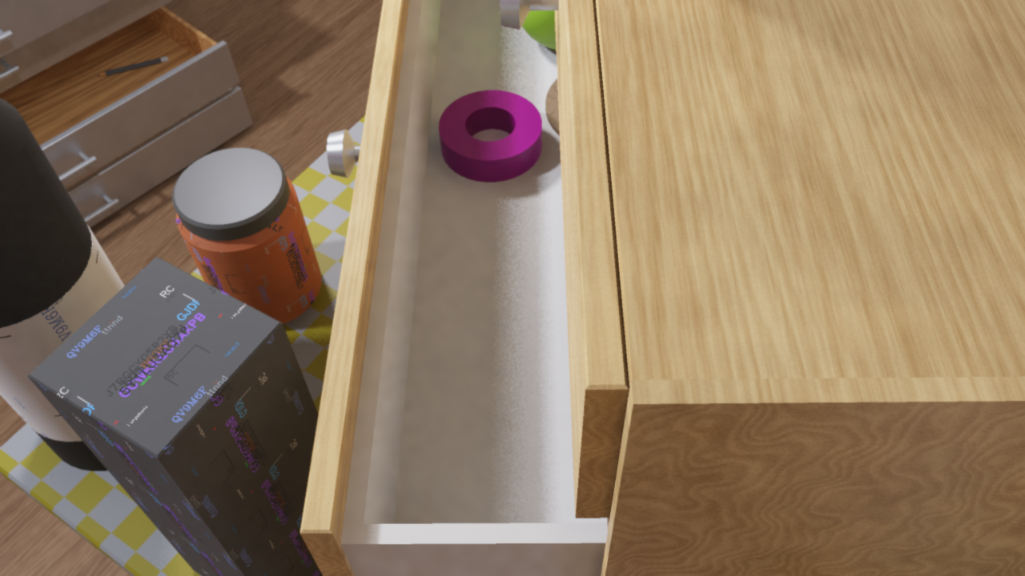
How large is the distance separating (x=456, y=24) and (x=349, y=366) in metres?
0.366

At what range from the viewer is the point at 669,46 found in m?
0.322

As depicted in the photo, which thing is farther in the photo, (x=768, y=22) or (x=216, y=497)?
(x=216, y=497)

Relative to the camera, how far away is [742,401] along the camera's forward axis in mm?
231

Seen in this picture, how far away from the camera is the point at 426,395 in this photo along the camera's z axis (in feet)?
1.523

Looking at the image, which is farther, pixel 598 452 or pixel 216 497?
pixel 216 497

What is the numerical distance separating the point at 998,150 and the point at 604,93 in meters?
0.129

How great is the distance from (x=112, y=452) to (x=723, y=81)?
28.7 centimetres

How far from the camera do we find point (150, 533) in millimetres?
538

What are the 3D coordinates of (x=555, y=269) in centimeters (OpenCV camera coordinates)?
(2.5, -1.1, 51.4)

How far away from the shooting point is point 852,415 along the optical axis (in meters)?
0.236

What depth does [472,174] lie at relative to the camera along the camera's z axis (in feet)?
1.822

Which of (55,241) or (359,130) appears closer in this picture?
(55,241)

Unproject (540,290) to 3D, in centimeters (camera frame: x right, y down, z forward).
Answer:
(1.6, 0.1, 50.5)

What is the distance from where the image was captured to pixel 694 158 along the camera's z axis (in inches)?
11.29

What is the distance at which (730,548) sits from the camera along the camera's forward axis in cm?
30.9

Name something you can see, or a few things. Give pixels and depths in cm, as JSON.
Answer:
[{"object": "box", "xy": [194, 419], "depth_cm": 34.0}]

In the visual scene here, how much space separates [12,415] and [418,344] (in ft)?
3.880
